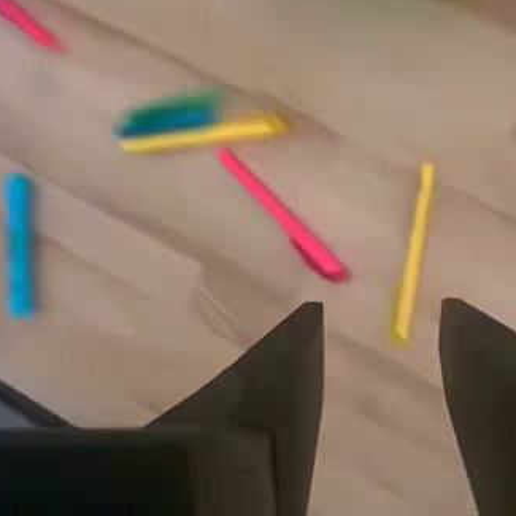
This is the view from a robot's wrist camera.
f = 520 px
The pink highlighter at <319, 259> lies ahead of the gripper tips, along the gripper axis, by twenty-five centimetres.
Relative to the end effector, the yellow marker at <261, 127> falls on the left.
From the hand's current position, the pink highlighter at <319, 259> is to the left.
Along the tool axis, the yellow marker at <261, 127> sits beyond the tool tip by twenty-eight centimetres.
